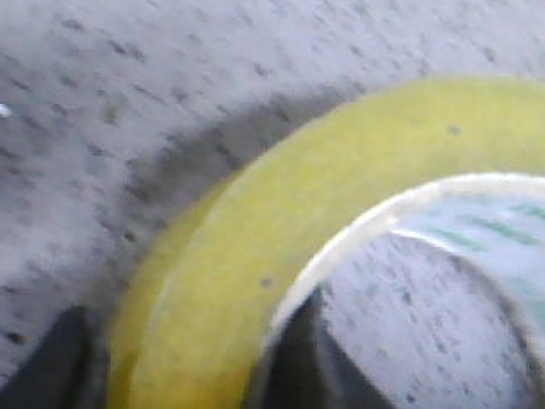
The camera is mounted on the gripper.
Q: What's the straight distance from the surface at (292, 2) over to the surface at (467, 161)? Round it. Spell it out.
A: seven centimetres
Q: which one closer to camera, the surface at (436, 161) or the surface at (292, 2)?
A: the surface at (436, 161)
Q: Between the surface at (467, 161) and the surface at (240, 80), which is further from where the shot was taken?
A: the surface at (240, 80)
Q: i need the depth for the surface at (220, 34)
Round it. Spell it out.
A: sixteen centimetres
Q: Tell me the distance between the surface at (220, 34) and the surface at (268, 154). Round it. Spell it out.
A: six centimetres
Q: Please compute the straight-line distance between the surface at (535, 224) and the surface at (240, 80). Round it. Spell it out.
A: six centimetres
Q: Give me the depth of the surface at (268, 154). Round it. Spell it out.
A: eleven centimetres
